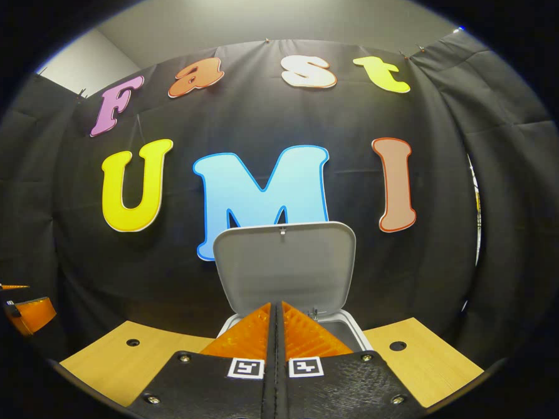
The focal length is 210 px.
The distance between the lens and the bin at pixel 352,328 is 24 cm.
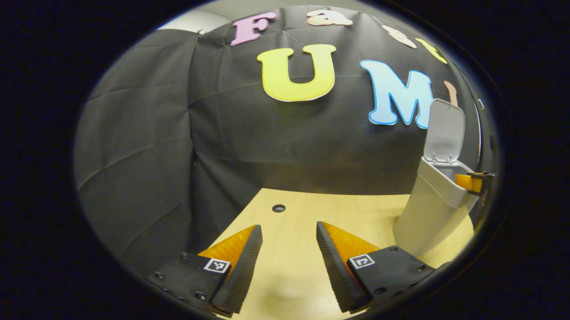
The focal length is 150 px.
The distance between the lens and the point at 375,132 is 50 cm.
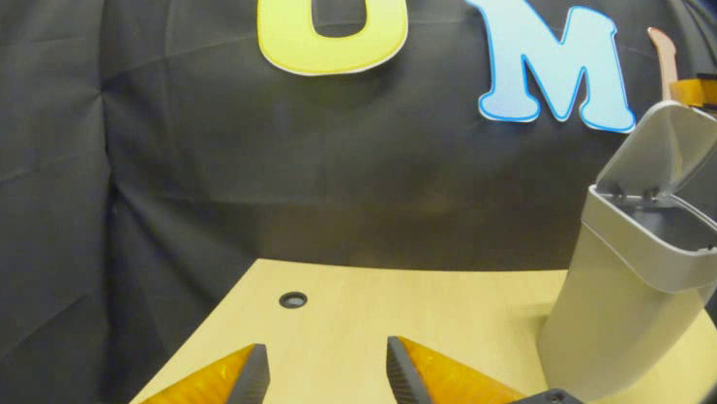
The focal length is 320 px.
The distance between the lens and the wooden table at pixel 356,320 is 55 cm.
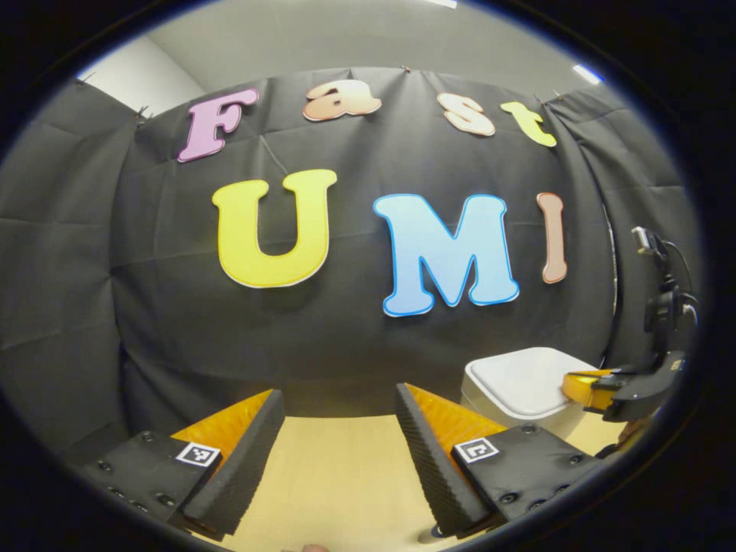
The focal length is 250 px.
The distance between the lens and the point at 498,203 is 67 cm.
